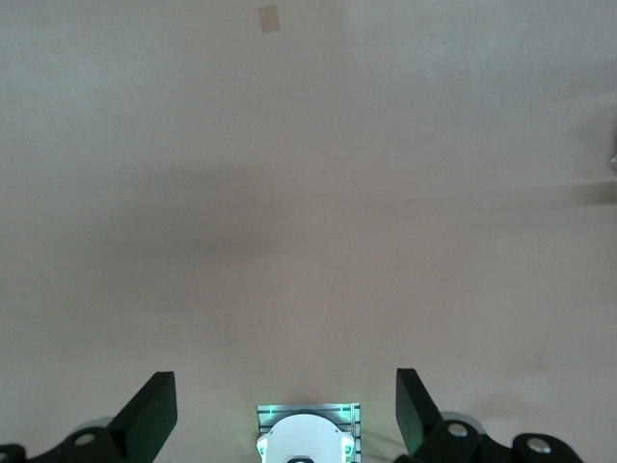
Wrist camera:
the surface at [40, 365] distance to camera: 0.676 meters
the surface at [547, 353] observed depth: 0.642 meters
spatial distance the surface at [40, 365] to the surface at [116, 401]: 0.149 meters
the surface at [30, 208] depth: 0.571 meters
sensor-to-surface at [434, 204] distance: 0.554 meters
the surface at [228, 268] range from camera: 0.599 meters
the surface at [531, 111]/the surface at [116, 401] farther from lens: the surface at [116, 401]
